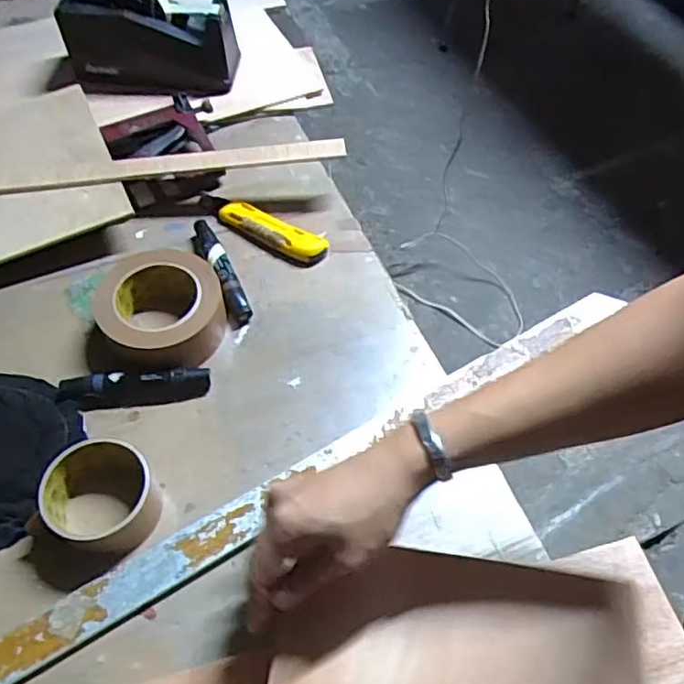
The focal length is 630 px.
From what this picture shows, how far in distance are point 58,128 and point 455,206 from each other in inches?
48.77

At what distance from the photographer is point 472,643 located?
430 millimetres

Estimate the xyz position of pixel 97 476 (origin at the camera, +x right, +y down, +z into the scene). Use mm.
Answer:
(-208, 115, 535)

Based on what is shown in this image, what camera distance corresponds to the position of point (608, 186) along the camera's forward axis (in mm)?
1887

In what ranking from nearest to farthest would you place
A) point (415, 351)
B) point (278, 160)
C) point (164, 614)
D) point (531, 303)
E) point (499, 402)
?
point (499, 402) → point (164, 614) → point (415, 351) → point (278, 160) → point (531, 303)

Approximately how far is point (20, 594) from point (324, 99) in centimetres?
66.6

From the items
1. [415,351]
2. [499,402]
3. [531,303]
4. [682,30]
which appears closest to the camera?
[499,402]

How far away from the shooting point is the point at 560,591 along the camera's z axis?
0.451 meters

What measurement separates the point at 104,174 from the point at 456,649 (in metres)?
0.577

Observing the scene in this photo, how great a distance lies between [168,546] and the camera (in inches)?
19.74

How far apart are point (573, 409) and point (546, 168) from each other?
1767 mm

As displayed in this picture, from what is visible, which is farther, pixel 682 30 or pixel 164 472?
pixel 682 30

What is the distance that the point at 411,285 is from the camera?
163.6 cm

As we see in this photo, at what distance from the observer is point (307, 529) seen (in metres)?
0.385

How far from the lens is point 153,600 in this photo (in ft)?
1.572

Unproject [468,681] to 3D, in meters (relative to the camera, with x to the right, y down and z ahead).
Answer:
(0.085, 0.229, 0.420)

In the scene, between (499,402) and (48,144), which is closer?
(499,402)

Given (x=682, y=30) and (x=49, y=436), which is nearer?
(x=49, y=436)

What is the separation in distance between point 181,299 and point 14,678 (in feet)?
1.187

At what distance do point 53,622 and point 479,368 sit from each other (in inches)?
16.31

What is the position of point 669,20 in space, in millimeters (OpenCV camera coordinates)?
(1243, -1218, 2389)

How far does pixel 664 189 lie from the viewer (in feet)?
6.071

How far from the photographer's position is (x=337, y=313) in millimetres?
639
